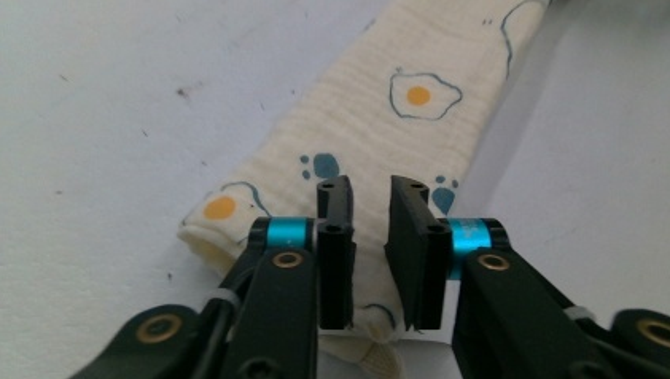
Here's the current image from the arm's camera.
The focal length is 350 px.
(1) The spot at (565,126) and the spot at (631,269): which is further from the camera?
Solution: spot at (565,126)
(2) i need the depth for the spot at (21,140)
Use mm. Digits only.
Solution: 146
(3) What depth would a depth sensor at the camera report for the spot at (336,77)? Use mm. Digits only.
Solution: 139
